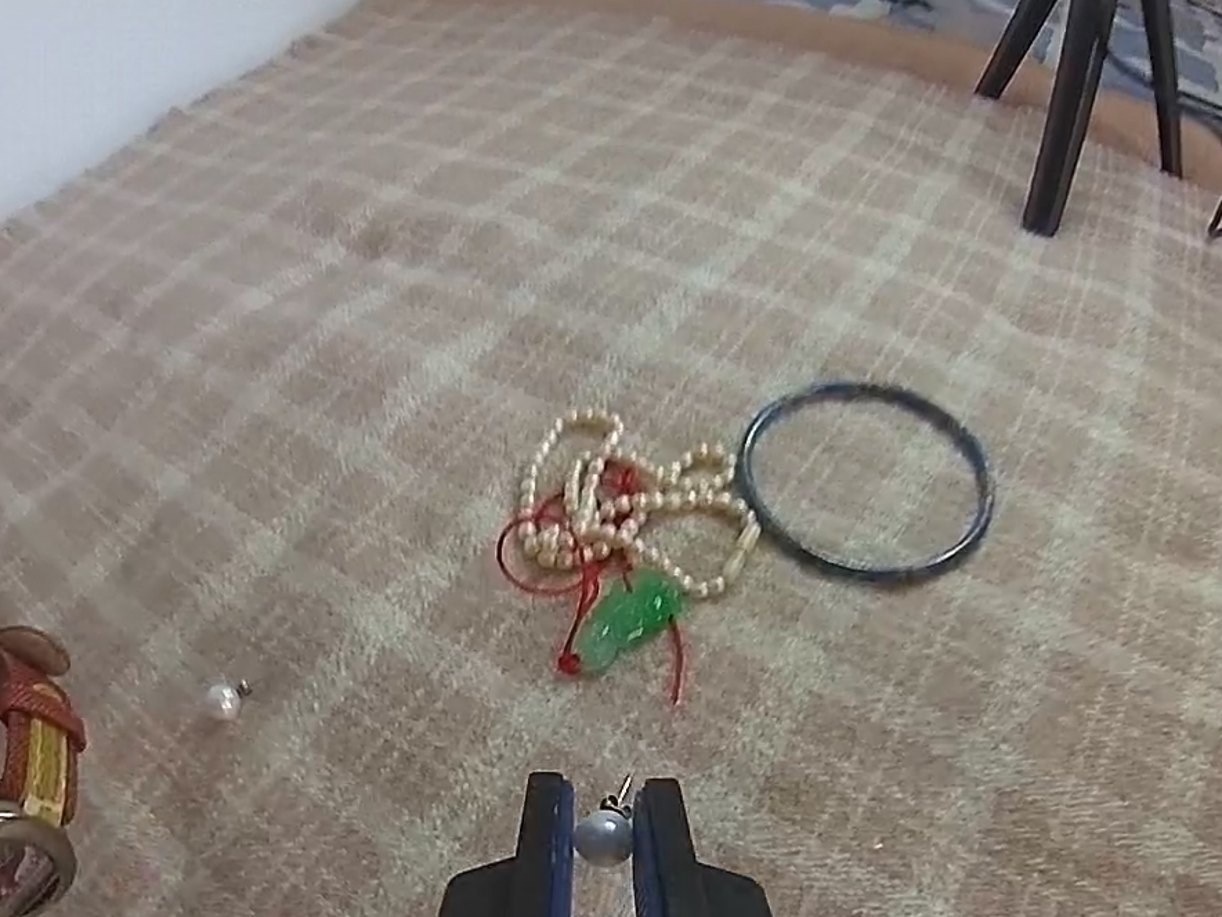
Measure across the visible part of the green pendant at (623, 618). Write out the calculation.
Real span ≈ 2.9 cm
Opposite edges: (572, 653), (674, 585)
Span in the image = √((674 − 572)² + (653 − 585)²) = 123 px
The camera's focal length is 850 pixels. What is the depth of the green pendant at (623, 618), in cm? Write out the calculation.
Distance = focal length × real span ÷ span in the image = 850 × 2.9 ÷ 123 = 20.0 cm
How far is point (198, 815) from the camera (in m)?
0.179
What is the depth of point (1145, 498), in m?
0.207
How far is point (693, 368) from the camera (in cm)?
24.9
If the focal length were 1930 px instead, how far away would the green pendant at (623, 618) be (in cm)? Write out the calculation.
Distance = focal length × real span ÷ span in the image = 1930 × 2.9 ÷ 123 = 45.5 cm
